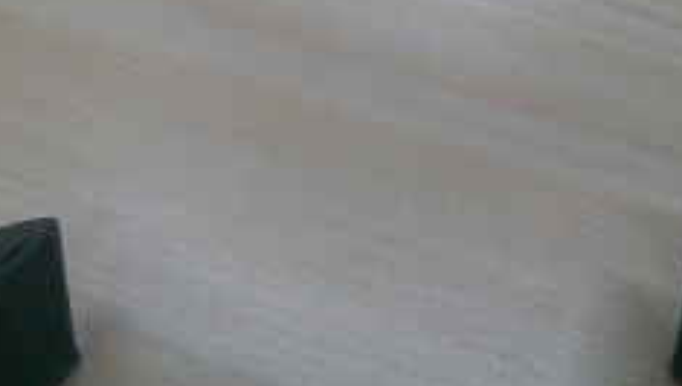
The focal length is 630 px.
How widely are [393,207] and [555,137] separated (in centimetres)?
4.1

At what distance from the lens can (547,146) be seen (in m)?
0.143

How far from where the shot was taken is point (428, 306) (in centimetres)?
12.6

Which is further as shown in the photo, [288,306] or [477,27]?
[477,27]

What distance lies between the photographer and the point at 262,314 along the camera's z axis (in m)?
0.125

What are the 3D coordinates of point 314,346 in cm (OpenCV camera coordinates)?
(-0.5, 3.0, 12.2)

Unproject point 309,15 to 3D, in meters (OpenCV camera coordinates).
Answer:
(-0.008, -0.044, 0.157)

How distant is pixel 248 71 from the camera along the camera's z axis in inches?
5.88

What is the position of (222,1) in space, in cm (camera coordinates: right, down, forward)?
(-3.0, -4.8, 15.8)

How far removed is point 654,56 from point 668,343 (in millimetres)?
70

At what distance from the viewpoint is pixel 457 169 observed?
0.139 meters

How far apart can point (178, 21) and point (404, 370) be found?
0.324 feet

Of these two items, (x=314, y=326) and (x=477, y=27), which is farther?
(x=477, y=27)

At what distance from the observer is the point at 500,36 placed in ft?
0.510

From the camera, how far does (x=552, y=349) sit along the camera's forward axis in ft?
0.405

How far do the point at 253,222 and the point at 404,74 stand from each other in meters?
0.051

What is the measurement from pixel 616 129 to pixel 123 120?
11.2 cm

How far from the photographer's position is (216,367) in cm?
12.0

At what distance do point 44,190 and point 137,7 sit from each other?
0.053 meters

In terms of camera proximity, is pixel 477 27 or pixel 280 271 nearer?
pixel 280 271

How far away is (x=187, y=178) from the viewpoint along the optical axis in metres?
0.137
